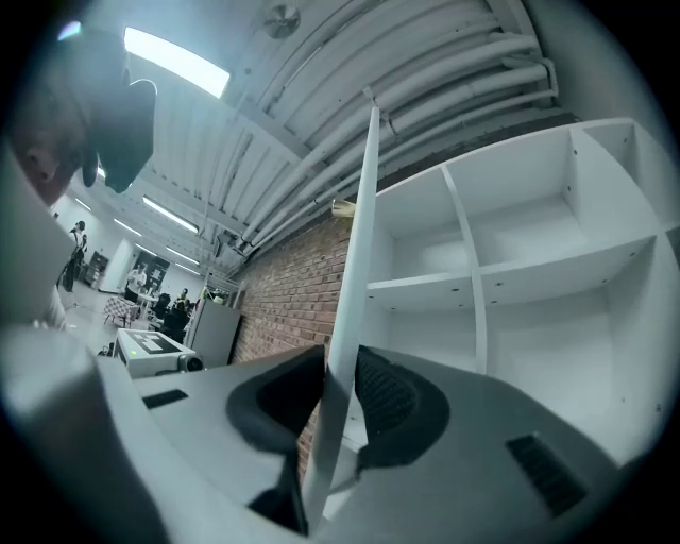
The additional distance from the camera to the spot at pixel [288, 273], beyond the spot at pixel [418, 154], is 1.9 feet.
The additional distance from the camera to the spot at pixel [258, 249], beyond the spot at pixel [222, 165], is 4.7 feet.
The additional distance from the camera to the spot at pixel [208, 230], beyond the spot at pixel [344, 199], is 4.6 feet.
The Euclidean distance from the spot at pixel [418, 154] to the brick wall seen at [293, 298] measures 4.2 feet.
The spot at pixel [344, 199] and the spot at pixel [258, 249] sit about 7.3 feet from each other.
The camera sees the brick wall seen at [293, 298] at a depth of 3.8 feet.
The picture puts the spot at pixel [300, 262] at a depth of 4.3 feet.
